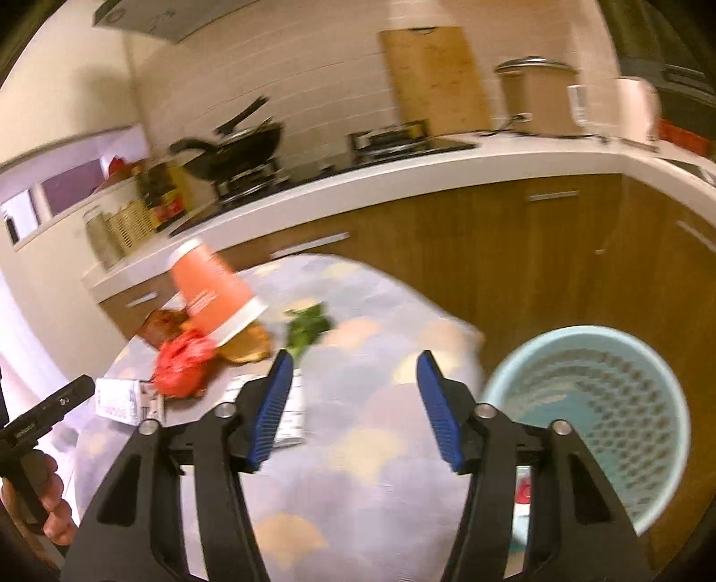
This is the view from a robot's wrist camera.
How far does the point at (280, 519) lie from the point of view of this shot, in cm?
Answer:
14.7 centimeters
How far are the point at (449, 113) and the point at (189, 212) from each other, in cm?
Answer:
103.5 centimeters
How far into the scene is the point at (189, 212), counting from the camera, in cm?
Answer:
90.9 centimeters
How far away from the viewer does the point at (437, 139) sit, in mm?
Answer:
642 millimeters
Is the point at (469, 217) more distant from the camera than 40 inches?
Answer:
No
